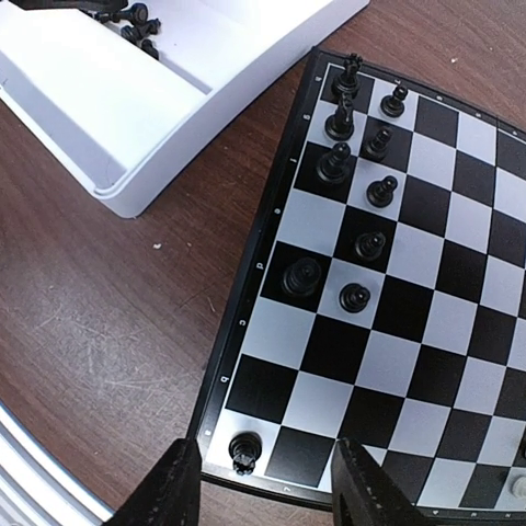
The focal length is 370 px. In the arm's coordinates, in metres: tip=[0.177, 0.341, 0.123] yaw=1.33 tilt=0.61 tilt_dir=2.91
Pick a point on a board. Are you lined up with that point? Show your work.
Board: at (435, 377)
Going straight down, the gripper lands at: (266, 400)
Error right in the image ≈ 0.097 m
Error up in the image ≈ 0.005 m
Image right, in the arm's axes = (cos(yaw), sin(yaw)) = (cos(1.33), sin(1.33)) = (0.238, 0.971)
Image up, in the arm's axes = (-sin(yaw), cos(yaw)) = (-0.971, 0.238)
Move = error right × image right + error up × image up = 0.097 × (0.238, 0.971) + 0.005 × (-0.971, 0.238) = (0.018, 0.095) m
Goal = tip + move = (0.177, 0.341) + (0.018, 0.095) = (0.195, 0.436) m
Length of the move = √(0.018² + 0.095²) = 0.097 m
Lined up (within 0.02 m)? 0.097 ≥ 0.02, so no
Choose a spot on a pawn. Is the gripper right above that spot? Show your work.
Pawn: at (391, 104)
Going straight down, the gripper lands at: (266, 400)
Error right in the image ≈ 0.082 m
Error up in the image ≈ 0.169 m
Image right, in the arm's axes = (cos(yaw), sin(yaw)) = (cos(1.33), sin(1.33)) = (0.238, 0.971)
Image up, in the arm's axes = (-sin(yaw), cos(yaw)) = (-0.971, 0.238)
Move = error right × image right + error up × image up = 0.082 × (0.238, 0.971) + 0.169 × (-0.971, 0.238) = (-0.145, 0.120) m
Goal = tip + move = (0.177, 0.341) + (-0.145, 0.120) = (0.032, 0.461) m
Length of the move = √((-0.145)² + 0.120²) = 0.188 m
Lined up (within 0.02 m)? 0.188 ≥ 0.02, so no
